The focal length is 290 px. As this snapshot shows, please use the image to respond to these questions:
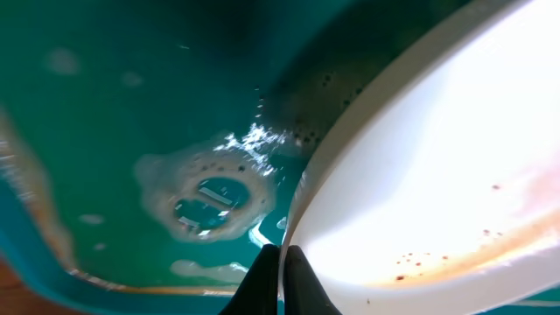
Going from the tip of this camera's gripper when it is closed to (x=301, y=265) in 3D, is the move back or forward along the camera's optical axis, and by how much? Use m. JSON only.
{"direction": "back", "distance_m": 0.019}

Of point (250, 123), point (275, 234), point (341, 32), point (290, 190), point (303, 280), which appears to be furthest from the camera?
point (275, 234)

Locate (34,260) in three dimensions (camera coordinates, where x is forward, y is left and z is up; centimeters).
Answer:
(14.6, 12.9, -5.3)

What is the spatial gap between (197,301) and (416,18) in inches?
7.92

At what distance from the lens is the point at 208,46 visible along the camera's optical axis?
0.295 feet

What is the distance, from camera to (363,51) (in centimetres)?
9.2

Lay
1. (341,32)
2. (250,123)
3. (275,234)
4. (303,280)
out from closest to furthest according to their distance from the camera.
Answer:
(303,280), (341,32), (250,123), (275,234)

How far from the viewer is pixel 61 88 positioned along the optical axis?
97 mm

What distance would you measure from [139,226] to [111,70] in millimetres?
85

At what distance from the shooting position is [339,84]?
99 millimetres

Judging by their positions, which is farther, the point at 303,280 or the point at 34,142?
the point at 34,142

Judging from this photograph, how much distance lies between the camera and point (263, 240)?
158mm

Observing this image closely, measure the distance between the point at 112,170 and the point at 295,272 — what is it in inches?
3.69

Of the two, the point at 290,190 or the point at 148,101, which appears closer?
the point at 148,101

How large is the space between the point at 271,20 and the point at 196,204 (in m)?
0.090

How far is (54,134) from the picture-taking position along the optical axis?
0.356 feet

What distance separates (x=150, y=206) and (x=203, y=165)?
4.0 cm

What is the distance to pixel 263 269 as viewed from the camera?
7.3cm

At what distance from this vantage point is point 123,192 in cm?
13.1

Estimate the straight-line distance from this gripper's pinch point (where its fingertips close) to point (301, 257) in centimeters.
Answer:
1.6

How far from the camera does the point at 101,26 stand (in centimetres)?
8.5

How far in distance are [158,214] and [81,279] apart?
8.4cm

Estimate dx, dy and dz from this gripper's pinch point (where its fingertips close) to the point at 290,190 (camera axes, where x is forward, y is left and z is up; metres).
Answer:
(0.038, -0.005, 0.019)

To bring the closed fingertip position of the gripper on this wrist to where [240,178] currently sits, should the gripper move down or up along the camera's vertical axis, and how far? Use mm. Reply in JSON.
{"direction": "up", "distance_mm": 25}

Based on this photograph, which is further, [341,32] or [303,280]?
[341,32]

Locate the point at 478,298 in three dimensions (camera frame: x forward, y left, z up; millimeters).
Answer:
(160, -112, -80)

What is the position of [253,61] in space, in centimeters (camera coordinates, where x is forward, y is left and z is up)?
(9.3, 0.9, 3.2)
